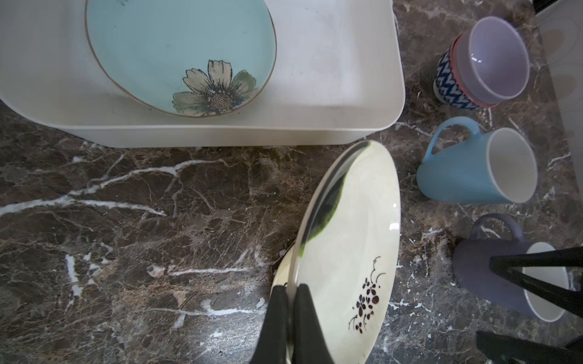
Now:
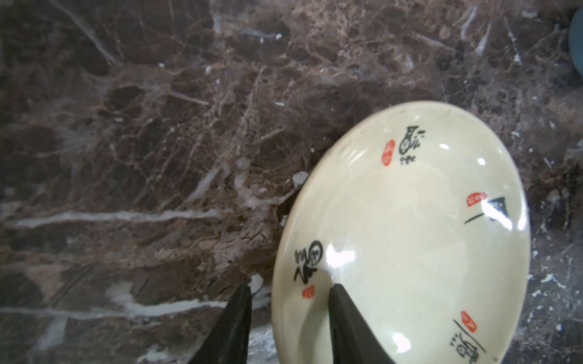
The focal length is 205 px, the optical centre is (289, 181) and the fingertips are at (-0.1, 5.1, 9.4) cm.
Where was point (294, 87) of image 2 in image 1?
[280, 213]
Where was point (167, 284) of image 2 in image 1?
[224, 301]
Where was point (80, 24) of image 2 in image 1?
[202, 197]
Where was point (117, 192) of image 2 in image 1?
[209, 260]
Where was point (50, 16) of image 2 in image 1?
[192, 195]
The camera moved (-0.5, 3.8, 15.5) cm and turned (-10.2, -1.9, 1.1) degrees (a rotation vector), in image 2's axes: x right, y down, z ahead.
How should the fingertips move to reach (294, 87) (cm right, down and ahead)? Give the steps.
Same point in image 1: (280, 213)
Lens distortion: small, but non-square pixels can throw off triangulation
Depth by eye ≈ 11.0 cm
Right of the camera ≈ 0.3 cm
Down from the camera ≈ -4.7 cm
From the fingertips = (right, down, depth) − fingertips = (0.3, -4.7, 11.0) − (-0.1, 5.1, 9.4) = (0.4, -9.8, 1.6) cm
Between the fingers? no
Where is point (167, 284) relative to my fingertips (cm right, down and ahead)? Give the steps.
Same point in image 1: (224, 301)
Lens distortion: small
With the camera's turn undone = (224, 301) rotated by (10.2, 1.9, -1.1) degrees = (238, 256)
Parallax in x = 238 − 167 = 71 px
Pixels from centre = 238 − 289 = -51 px
Depth = (focal length × move right − pixels from centre × move ahead) / parallax = (205 × (-0.5) − (-51) × 15.5) / 71 = (-102.5 − (-790.5)) / 71 = 688 / 71 = 9.7 cm
Right of the camera ≈ -5.8 cm
Down from the camera ≈ 4.6 cm
From the fingertips = (right, down, depth) − fingertips = (-5.8, 4.6, 9.7) − (-0.1, 5.1, 9.4) = (-5.7, -0.5, 0.3) cm
Between the fingers? no
